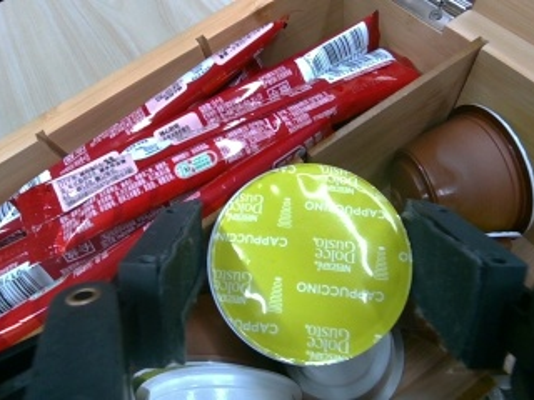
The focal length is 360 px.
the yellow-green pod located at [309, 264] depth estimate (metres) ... 0.08
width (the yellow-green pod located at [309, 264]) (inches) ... 2
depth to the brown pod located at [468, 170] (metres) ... 0.12
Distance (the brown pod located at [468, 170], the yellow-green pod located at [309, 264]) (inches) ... 3
